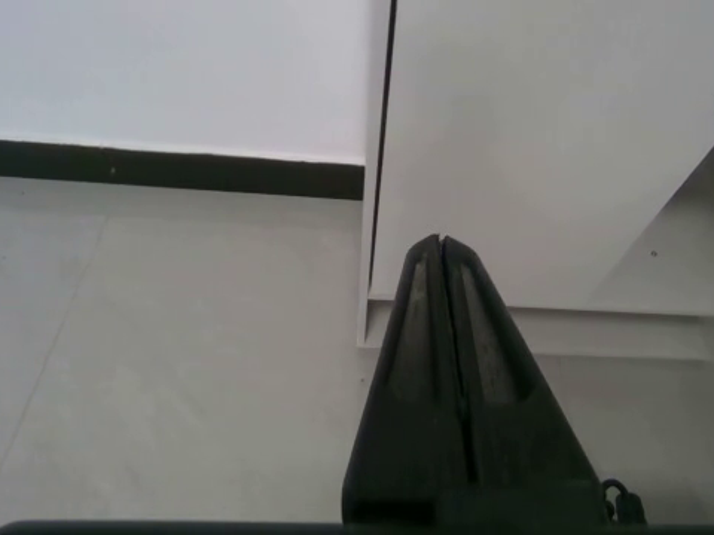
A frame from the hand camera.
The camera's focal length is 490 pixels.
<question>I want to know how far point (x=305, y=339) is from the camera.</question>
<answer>23.8 inches</answer>
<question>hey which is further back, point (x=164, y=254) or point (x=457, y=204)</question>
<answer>Point (x=164, y=254)</answer>
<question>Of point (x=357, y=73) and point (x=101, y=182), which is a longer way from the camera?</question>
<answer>Point (x=101, y=182)</answer>
